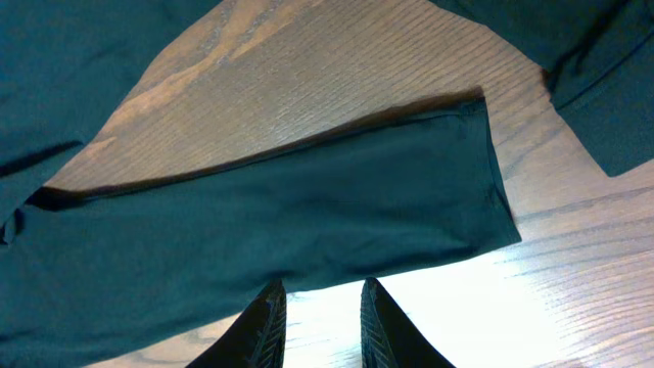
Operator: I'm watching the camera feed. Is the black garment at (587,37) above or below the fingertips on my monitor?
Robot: The black garment at (587,37) appears above the fingertips in the photo.
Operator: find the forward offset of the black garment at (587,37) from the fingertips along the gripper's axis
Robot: Something like 0.144 metres.
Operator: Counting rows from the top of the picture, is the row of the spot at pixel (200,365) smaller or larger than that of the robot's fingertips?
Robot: The row number is larger for the spot at pixel (200,365).
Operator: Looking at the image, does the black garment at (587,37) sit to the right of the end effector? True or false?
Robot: true
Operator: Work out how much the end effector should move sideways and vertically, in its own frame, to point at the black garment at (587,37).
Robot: Go 0.156 metres right and 0.069 metres up.
